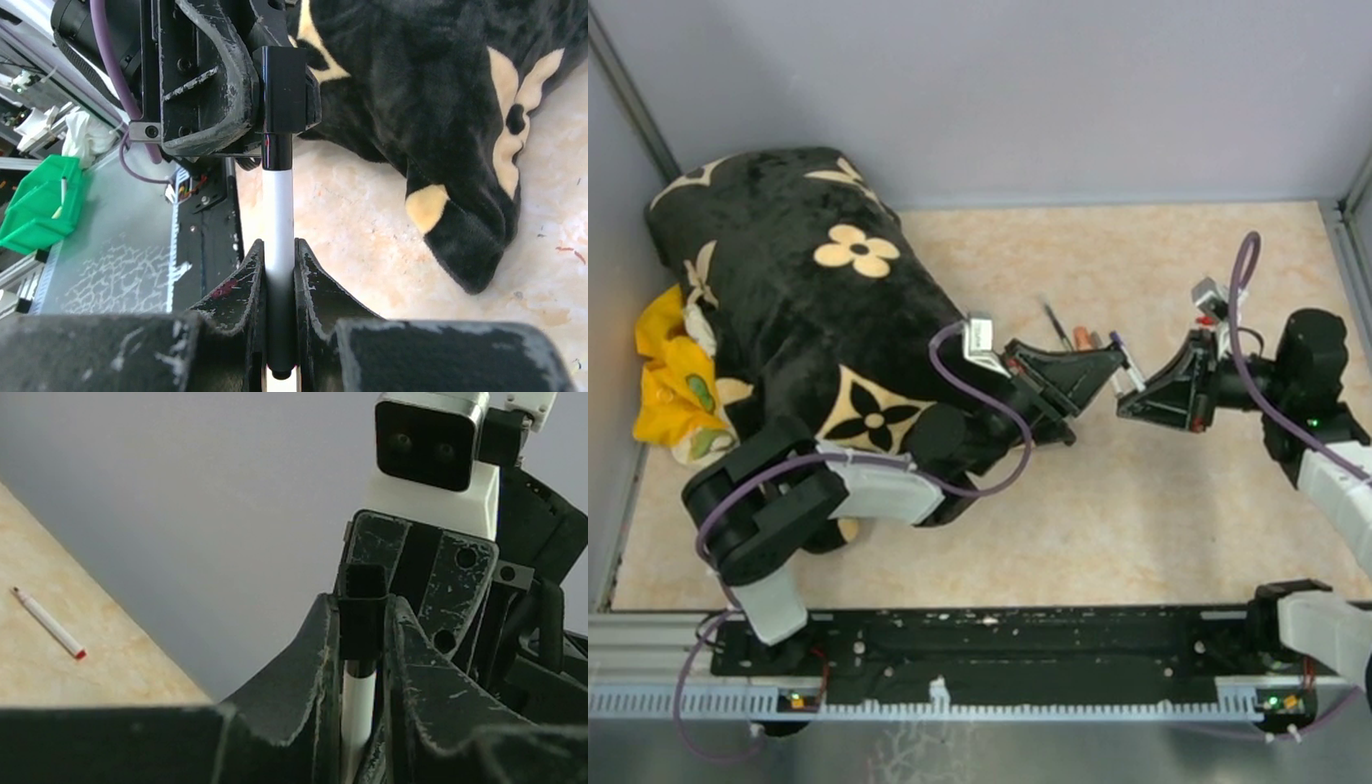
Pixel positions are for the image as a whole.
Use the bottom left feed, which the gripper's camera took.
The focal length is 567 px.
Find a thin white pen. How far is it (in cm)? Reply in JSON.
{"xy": [49, 622], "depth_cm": 50.6}
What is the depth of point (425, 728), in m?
0.07
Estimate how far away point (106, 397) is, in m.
0.69
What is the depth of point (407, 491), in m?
0.24
